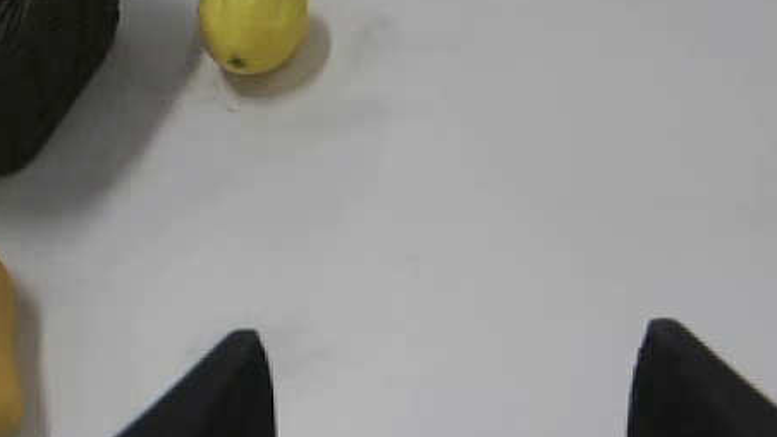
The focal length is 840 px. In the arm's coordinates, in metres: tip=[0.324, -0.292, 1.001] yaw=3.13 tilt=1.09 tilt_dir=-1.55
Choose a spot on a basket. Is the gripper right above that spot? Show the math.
Basket: pixel (14, 80)
Spot straight below the gripper: below the image
Error right in the image ≈ -0.207 m
Error up in the image ≈ 0.240 m
Image right, in the arm's axes = (cos(yaw), sin(yaw)) = (cos(3.13), sin(3.13)) = (-1.000, 0.012)
Image up, in the arm's axes = (-sin(yaw), cos(yaw)) = (-0.012, -1.000)
Move = error right · image right + error up · image up = -0.207 · (-1.000, 0.012) + 0.240 · (-0.012, -1.000) = (0.204, -0.242) m
Goal = tip + move = (0.324, -0.292) + (0.204, -0.242) = (0.528, -0.534) m
Distance to move = √(0.204² + (-0.242)²) = 0.317 m
Lined up (within 0.02 m)? 0.317 ≥ 0.02, so no
